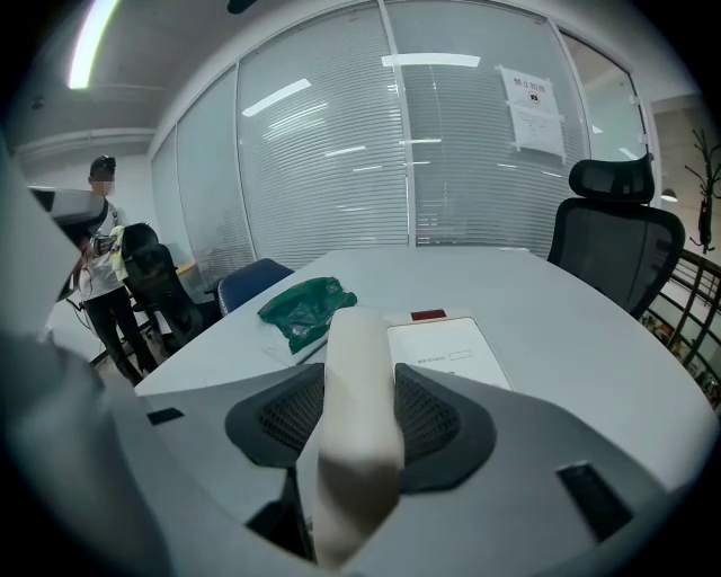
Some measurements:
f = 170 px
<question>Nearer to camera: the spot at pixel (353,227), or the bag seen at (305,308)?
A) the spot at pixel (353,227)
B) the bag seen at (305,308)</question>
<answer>B</answer>
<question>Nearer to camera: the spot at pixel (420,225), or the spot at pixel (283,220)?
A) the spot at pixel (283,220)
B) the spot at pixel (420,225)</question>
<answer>B</answer>
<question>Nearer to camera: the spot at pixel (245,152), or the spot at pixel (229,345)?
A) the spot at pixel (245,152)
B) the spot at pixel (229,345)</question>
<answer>B</answer>
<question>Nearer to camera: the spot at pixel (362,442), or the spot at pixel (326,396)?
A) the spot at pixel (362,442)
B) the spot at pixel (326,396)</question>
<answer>A</answer>
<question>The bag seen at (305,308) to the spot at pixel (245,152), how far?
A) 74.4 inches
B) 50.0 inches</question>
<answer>B</answer>
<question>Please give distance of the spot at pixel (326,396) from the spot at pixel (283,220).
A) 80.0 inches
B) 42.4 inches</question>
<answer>B</answer>
